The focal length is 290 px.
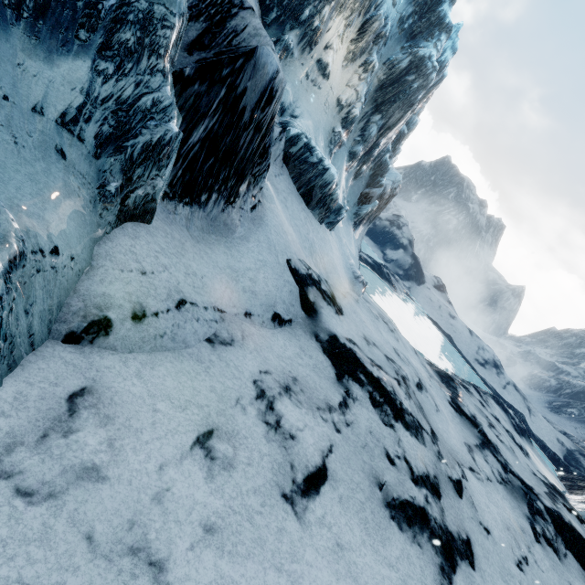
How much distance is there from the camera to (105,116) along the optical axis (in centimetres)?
285

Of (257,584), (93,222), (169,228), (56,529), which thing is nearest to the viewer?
(56,529)

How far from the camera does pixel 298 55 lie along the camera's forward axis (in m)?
10.5

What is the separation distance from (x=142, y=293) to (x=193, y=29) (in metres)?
3.80

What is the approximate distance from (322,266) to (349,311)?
1.77 meters

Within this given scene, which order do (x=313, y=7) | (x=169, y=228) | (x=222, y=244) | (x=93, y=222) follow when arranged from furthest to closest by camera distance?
(x=313, y=7)
(x=222, y=244)
(x=169, y=228)
(x=93, y=222)

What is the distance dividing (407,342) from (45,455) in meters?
14.3

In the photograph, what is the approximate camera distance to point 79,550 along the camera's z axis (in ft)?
6.50

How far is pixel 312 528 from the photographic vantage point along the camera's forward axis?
130 inches

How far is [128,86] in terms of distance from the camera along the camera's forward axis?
2.97m

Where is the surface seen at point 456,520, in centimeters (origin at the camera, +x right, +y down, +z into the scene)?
(319, 444, 570)

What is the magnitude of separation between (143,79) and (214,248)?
8.77 feet

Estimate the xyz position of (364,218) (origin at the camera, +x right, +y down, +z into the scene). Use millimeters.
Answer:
(4308, -4473, 17562)

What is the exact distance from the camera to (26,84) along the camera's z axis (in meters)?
2.40

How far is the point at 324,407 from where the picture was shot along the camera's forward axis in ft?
16.1

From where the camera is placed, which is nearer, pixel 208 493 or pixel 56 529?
pixel 56 529

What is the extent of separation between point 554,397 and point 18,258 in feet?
244

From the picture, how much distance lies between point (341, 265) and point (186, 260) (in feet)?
27.9

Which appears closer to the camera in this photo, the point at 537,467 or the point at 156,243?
the point at 156,243

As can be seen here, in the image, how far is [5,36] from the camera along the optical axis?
2275 millimetres

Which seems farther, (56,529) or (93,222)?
(93,222)

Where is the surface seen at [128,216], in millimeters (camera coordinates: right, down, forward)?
(-1941, -903, 3461)

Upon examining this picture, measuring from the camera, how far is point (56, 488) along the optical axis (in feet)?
6.87
